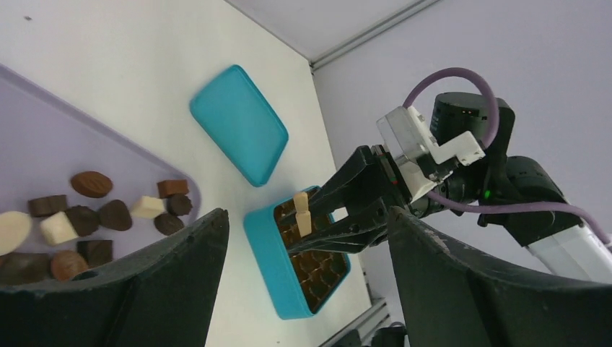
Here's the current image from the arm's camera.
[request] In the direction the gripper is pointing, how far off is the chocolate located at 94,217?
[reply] 7.7 centimeters.
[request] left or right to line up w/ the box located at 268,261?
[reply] Left, as far as I can tell.
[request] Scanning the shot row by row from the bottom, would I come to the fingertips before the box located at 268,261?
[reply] No.
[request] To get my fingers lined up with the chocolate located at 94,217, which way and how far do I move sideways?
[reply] From here, 20.5 centimeters left.
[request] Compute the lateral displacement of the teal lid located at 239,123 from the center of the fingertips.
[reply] 12.3 centimeters left, roughly.
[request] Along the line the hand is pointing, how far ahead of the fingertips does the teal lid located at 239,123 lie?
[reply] 34.4 centimeters or so.
